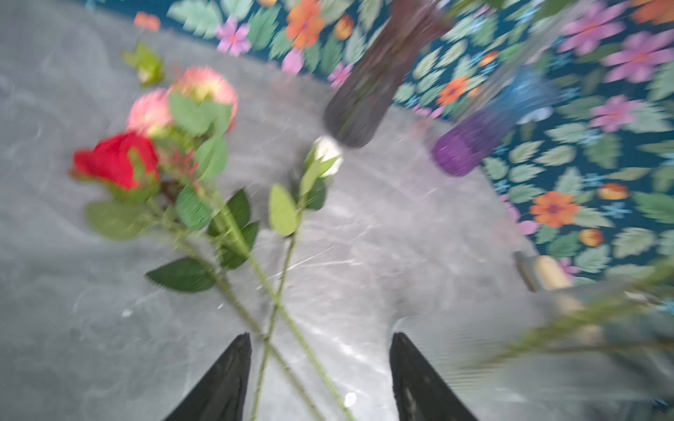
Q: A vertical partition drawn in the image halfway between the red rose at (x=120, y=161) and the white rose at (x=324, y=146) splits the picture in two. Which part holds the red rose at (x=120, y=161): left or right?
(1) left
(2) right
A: (1)
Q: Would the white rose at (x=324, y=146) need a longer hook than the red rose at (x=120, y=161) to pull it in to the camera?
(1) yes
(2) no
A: (1)
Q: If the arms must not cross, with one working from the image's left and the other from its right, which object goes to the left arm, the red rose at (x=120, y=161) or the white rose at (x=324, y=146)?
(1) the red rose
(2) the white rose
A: (1)
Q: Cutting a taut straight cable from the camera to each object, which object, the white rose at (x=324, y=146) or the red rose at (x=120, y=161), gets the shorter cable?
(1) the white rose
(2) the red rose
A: (2)
